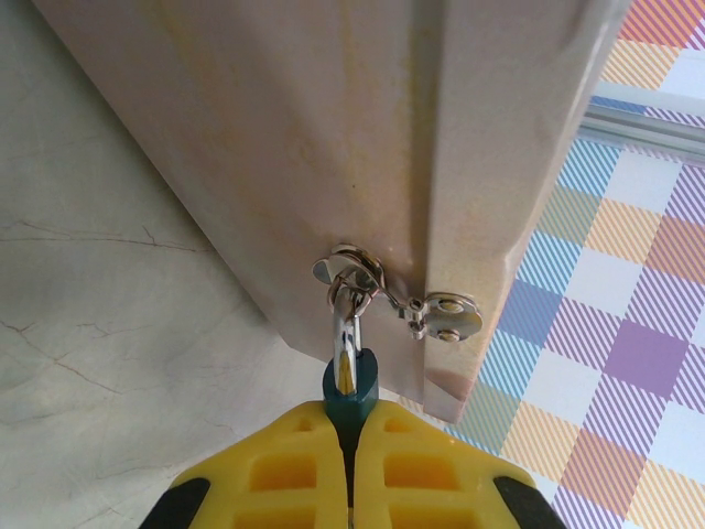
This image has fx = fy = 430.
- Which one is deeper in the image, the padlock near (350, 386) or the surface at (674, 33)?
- Farther: the surface at (674, 33)
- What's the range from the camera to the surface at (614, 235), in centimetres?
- 68.3 centimetres or so.
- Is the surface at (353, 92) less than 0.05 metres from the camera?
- no
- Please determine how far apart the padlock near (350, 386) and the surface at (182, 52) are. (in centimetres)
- I get 6.6 centimetres.
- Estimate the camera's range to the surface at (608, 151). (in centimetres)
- Close to 71.4 centimetres.
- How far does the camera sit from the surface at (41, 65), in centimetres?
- Roughly 8.5 centimetres.
